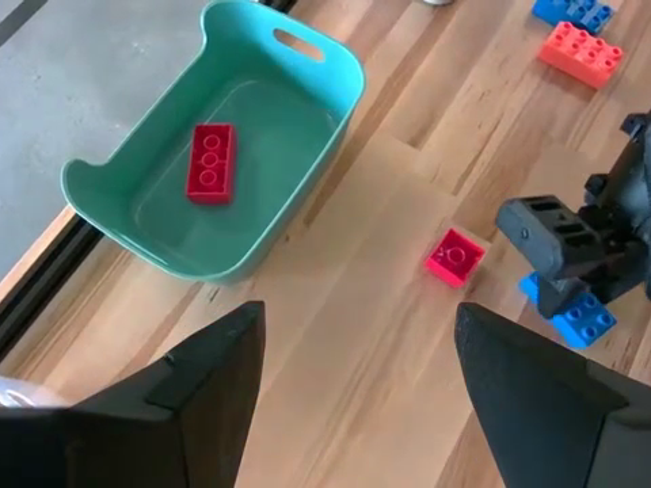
Query: Robot, how far up or down in your own frame do you need to shift to line up with the red block at (574, 52) in metres? Format: JSON Use signs: + is up.
Result: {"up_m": 0.087}
Query: Give the fingertip-relative position of the teal bin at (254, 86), gripper frame. (in metres) Format: JSON Positive means left and up and forward.
Result: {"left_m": 0.078, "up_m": 0.058, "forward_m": 0.323}
Query: Quick check: fingertips to the red block at (574, 52), along the approach axis, how far in metres? Format: JSON
Result: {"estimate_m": 0.325}
Query: can u tell if the red block at (574, 52) is left or right of gripper
Format: JSON
Result: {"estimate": "right"}
